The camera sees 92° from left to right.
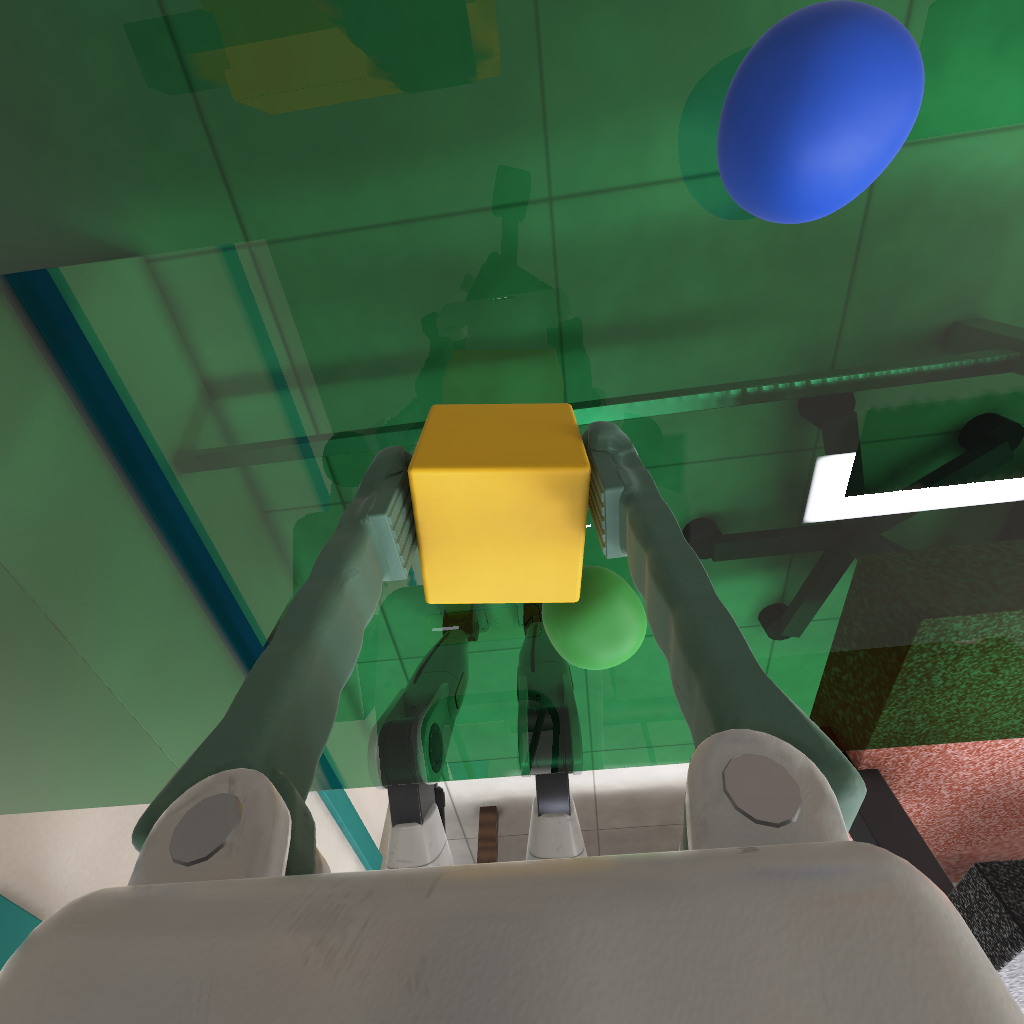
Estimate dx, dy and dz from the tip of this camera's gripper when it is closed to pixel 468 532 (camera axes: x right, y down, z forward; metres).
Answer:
(-0.010, 0.019, -0.020)

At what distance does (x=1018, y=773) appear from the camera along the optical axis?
0.605 metres

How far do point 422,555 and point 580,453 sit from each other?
6.1 cm

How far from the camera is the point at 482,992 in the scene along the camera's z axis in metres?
0.043

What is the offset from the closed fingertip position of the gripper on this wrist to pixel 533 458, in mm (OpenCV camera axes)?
(10, -4, -27)

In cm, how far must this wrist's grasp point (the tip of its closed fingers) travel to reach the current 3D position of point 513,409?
2.8

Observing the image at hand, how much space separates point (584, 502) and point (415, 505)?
0.052 m

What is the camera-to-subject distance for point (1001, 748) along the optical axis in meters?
0.577

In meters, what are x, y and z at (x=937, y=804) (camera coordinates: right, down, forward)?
(0.558, 0.384, 0.643)

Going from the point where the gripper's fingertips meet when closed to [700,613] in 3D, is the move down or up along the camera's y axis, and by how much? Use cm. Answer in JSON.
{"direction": "down", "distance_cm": 3.2}

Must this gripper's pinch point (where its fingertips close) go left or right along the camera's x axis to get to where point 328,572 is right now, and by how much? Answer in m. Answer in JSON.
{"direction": "left", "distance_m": 0.042}

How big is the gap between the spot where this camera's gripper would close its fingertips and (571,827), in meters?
0.660

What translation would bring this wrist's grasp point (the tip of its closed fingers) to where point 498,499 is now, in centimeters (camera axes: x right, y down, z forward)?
(0.0, 0.8, -2.6)

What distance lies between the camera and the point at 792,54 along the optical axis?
12.1 centimetres

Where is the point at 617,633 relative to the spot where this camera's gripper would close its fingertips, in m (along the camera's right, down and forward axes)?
(0.052, 0.068, 0.049)

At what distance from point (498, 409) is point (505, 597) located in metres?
0.070

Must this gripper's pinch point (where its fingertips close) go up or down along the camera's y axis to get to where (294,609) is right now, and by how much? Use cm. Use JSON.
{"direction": "down", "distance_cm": 3.4}

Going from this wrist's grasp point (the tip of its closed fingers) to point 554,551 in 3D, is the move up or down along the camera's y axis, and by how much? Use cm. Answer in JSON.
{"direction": "down", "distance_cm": 2.5}

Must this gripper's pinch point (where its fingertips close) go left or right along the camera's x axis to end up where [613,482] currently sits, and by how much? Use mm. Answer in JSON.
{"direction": "right", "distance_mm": 33}

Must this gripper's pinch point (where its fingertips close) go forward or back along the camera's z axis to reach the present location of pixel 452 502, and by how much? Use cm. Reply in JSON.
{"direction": "back", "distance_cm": 2.6}
